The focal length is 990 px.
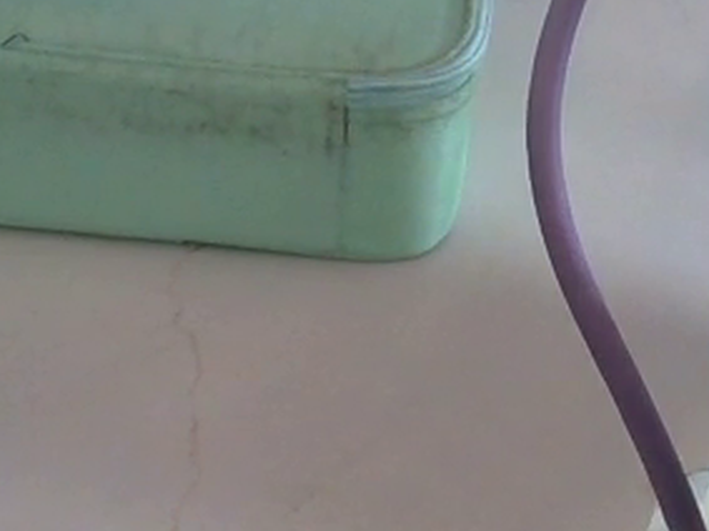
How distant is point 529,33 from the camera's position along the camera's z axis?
0.57 m

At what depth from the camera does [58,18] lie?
386mm

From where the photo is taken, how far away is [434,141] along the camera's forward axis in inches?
15.32

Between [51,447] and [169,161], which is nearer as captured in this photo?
[51,447]

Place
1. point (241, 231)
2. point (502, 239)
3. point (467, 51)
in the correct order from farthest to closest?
point (502, 239) > point (241, 231) > point (467, 51)

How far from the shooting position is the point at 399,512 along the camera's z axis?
0.33 meters

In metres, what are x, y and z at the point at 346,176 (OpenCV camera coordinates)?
(-0.003, -0.034, 0.393)

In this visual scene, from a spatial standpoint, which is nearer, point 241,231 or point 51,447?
point 51,447

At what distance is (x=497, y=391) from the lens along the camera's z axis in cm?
37.4

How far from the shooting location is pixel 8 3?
1.279ft

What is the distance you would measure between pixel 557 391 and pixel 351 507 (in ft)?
0.32

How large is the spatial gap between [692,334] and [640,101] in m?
0.17

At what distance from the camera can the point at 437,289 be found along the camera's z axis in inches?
16.35

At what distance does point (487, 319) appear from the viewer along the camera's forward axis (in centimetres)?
40.3

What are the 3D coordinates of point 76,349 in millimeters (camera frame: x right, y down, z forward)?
(-107, 33, 381)

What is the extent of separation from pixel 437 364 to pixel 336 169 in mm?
85

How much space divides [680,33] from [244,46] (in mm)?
310

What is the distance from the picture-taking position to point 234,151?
38.9cm

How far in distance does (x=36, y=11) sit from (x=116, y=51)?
38mm

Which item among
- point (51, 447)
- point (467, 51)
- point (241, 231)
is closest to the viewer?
point (51, 447)

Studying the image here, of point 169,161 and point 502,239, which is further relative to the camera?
point 502,239

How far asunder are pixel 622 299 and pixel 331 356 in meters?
0.13

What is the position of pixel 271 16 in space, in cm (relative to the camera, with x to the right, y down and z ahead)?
(-3.2, -9.5, 39.3)
